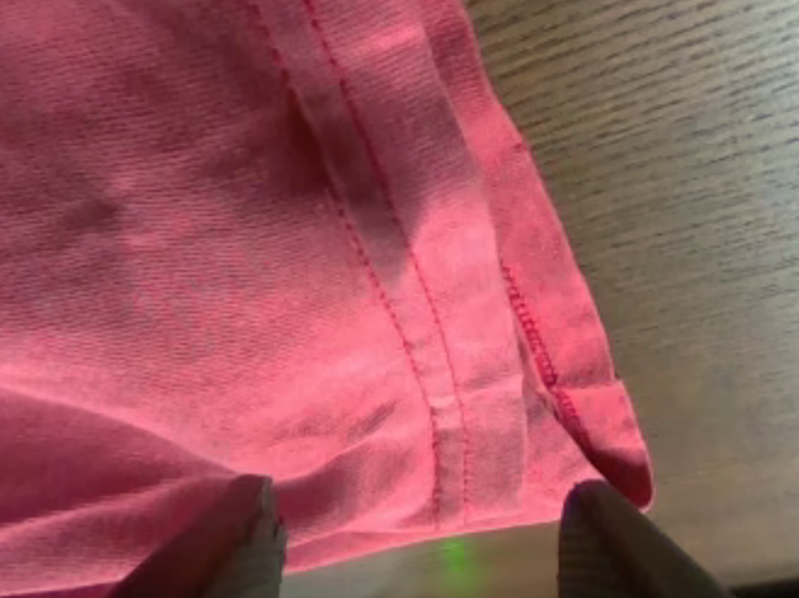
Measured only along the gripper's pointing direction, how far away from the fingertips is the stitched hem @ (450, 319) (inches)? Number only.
1.4
